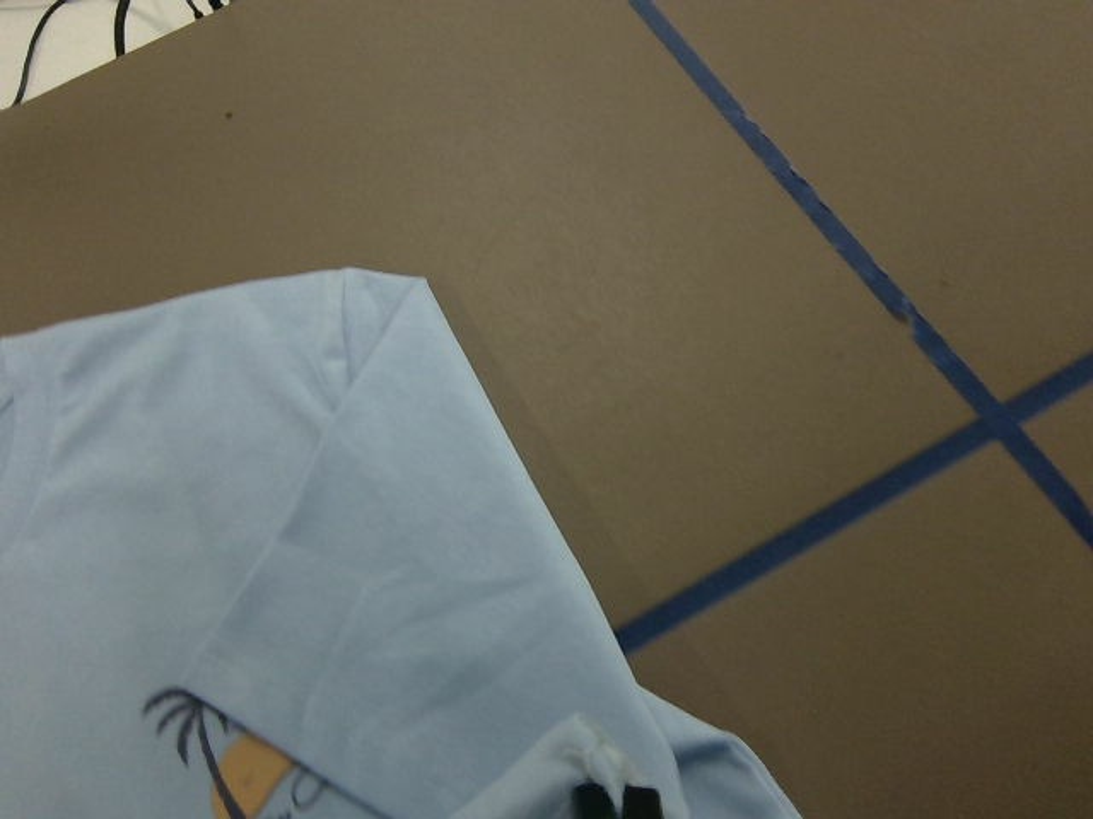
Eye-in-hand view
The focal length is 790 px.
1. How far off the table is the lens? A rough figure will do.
The camera is 11 inches above the table.
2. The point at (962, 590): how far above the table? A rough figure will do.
Relative to the table, the height of the point at (962, 590) is 0 inches.
